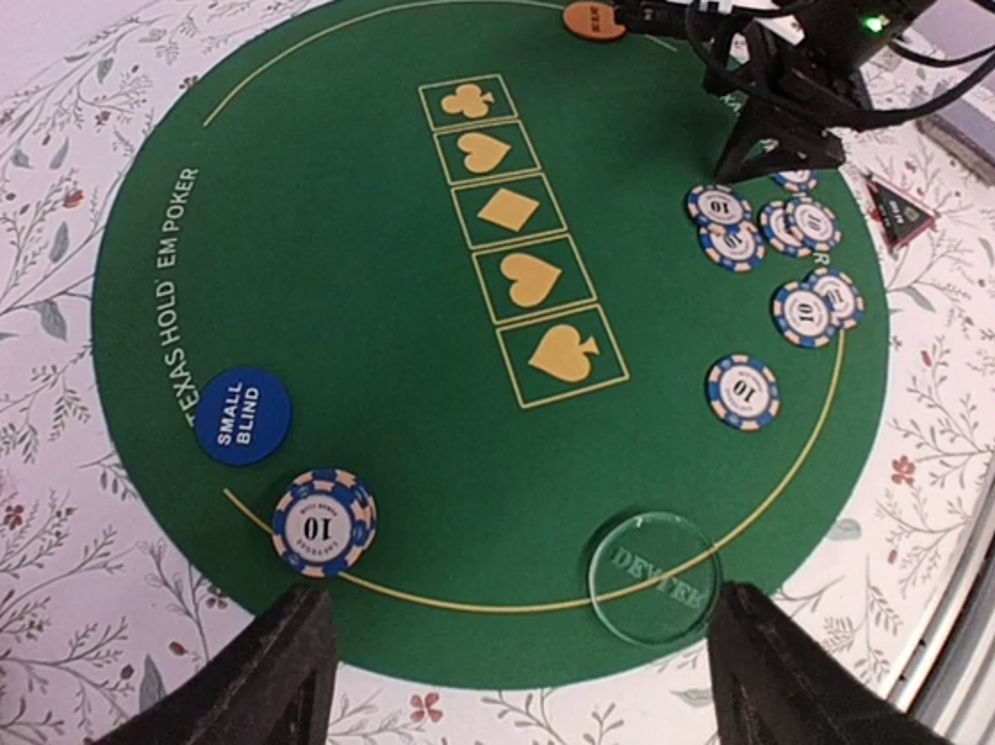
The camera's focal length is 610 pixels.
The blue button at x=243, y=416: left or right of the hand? Left!
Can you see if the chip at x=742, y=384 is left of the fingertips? No.
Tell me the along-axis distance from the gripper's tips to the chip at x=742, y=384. 18.9 cm more.
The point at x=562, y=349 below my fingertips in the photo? No.
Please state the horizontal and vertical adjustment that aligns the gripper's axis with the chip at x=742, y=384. Go 11.3 cm to the right and 7.4 cm down.
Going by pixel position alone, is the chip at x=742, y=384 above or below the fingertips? In the photo, the chip at x=742, y=384 is above the fingertips.
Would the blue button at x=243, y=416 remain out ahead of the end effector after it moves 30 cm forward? No.
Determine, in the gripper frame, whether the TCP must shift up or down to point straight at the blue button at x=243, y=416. It's down.
